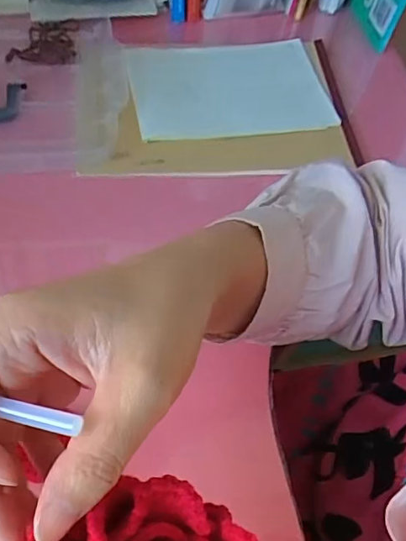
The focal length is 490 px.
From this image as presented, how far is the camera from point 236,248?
238 mm

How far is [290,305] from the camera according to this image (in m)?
0.28

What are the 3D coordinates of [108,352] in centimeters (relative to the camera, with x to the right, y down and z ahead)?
(-3.2, 2.9, 16.4)

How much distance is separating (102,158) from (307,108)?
22.3 centimetres

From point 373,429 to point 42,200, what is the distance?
0.51 metres

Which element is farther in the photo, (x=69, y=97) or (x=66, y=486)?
(x=69, y=97)

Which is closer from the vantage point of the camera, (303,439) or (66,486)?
(66,486)

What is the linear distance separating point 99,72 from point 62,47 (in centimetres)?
5.3

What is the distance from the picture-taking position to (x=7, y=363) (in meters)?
0.15

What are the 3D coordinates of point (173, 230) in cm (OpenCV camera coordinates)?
(-5.0, -5.1, 79.5)

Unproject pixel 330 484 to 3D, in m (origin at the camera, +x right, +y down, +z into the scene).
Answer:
(0.115, 0.197, 0.434)

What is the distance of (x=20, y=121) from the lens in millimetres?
470

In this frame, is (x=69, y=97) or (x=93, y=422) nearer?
(x=93, y=422)

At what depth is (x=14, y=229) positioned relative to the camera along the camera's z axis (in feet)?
2.32

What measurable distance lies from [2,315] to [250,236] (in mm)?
128

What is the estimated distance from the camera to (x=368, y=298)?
0.31 meters

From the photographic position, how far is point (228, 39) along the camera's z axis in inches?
24.95

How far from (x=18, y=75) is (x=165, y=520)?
18.75 inches

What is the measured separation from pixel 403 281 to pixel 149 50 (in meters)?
0.37

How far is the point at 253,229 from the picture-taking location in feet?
0.82

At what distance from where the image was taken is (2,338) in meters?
0.15
